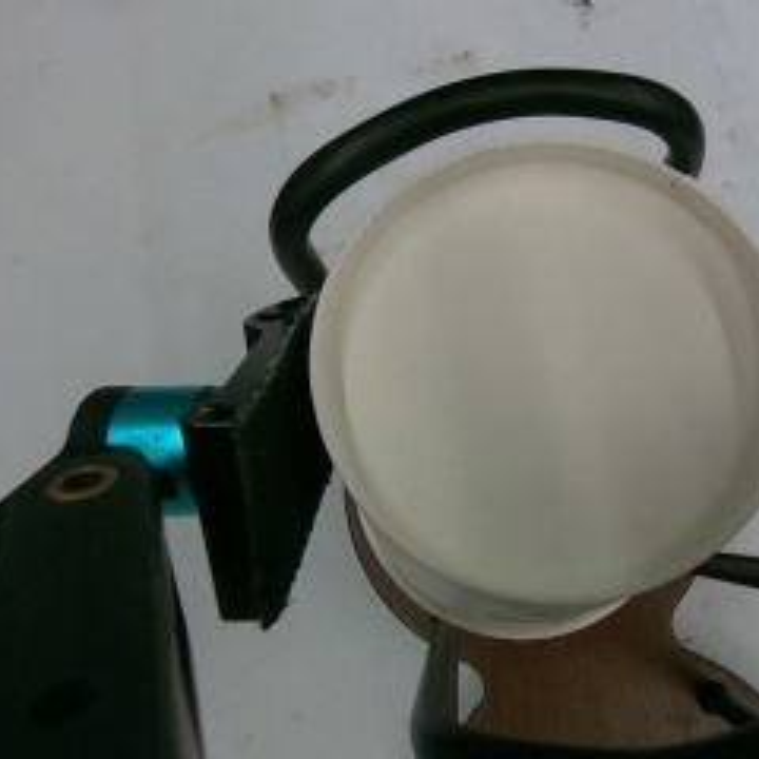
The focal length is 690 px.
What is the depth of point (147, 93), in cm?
24.4
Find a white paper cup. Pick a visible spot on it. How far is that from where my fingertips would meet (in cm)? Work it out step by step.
Where the fingertips would meet: pixel (534, 419), depth ≈ 11.2 cm
White paper cup: pixel (558, 371), depth ≈ 7.5 cm
Forward = object depth - fingertip depth = 7.5 - 11.2 = -3.7 cm
Right of the fingertips ≈ 0.0 cm
Down from the fingertips ≈ -0.7 cm
Distance = √(forward² + right² + down²) = √((-3.7)² + 0.0² + (-0.7)²) = 3.8 cm
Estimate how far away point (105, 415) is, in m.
0.081
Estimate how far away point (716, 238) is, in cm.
7.8
